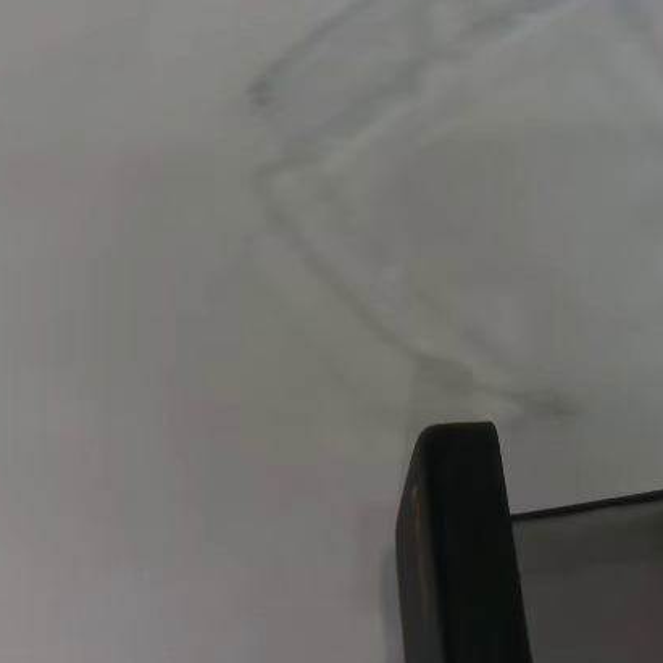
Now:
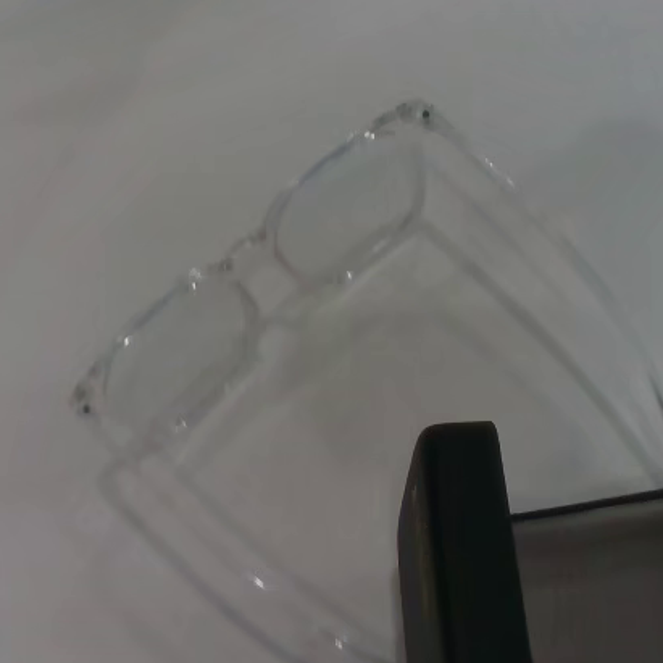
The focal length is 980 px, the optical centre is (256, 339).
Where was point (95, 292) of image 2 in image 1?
[251, 13]
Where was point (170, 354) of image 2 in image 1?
[315, 77]
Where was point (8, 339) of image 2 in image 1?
[165, 49]
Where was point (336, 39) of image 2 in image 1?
out of view
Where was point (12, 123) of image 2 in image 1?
out of view
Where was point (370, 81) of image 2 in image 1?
out of view
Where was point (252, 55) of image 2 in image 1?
out of view
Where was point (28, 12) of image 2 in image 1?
out of view
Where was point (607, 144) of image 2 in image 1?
out of view
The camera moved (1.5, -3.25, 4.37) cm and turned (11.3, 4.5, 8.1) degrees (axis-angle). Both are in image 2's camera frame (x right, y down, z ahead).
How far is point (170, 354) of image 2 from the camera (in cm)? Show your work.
Match in image 1: (315, 77)
Lens distortion: small
Without the rotation = (315, 77) rotated by (-11.3, -4.5, -8.1) degrees = (214, 276)
Parallax in y = 276 - 354 = -78 px
Pixels from centre = 276 - 339 = -63 px
Depth = (focal length × move down - pixels from centre × move ahead) / parallax = (980 × (-3.25) - (-63) × 4.37) / (-78) = (-3185 - (-275.31)) / (-78) = -2909.69 / (-78) = 37.3 cm
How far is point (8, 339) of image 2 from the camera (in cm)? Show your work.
Match in image 1: (165, 49)
Lens distortion: small
Without the rotation = (165, 49) rotated by (-11.3, -4.5, -8.1) degrees = (66, 268)
Parallax in y = 268 - 339 = -71 px
Pixels from centre = 268 - 339 = -71 px
Depth = (focal length × move down - pixels from centre × move ahead) / parallax = (980 × (-3.25) - (-71) × 4.37) / (-71) = (-3185 - (-310.27)) / (-71) = -2874.73 / (-71) = 40.5 cm
